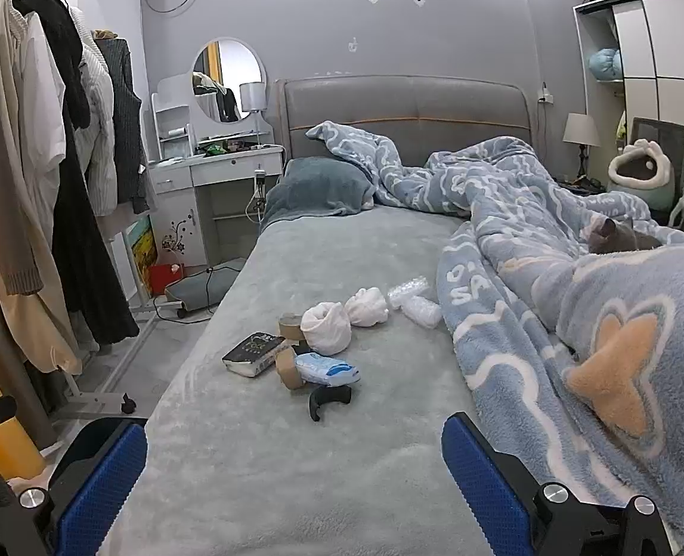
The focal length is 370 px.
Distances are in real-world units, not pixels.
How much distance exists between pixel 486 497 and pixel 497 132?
2194 mm

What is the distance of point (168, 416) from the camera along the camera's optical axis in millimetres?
353

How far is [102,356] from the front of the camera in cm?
120.0

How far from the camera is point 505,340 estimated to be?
1.241ft

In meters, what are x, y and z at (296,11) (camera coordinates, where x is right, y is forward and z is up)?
(-0.206, 1.741, 1.593)

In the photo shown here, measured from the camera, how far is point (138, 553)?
188mm

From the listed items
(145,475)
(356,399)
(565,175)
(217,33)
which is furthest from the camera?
(565,175)

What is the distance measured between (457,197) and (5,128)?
115.2cm

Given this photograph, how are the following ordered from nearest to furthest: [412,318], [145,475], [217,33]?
1. [145,475]
2. [412,318]
3. [217,33]

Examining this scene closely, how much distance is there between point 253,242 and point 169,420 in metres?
1.827

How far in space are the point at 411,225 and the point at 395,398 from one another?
747 mm

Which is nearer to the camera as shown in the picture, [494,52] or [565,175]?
[494,52]

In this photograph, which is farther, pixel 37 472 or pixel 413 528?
pixel 37 472

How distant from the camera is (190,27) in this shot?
1.698 meters

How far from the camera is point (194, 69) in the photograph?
70.65 inches

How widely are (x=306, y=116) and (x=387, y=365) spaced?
5.662ft

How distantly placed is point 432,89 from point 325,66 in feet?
2.041

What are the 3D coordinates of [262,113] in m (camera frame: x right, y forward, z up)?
(-0.430, 1.928, 0.959)

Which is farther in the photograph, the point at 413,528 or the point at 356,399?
the point at 356,399

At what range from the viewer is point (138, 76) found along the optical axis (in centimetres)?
167.8

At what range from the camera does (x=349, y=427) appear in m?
0.332

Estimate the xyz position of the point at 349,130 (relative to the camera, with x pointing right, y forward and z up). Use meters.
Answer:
(0.050, 1.605, 0.680)

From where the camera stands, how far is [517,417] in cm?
27.5
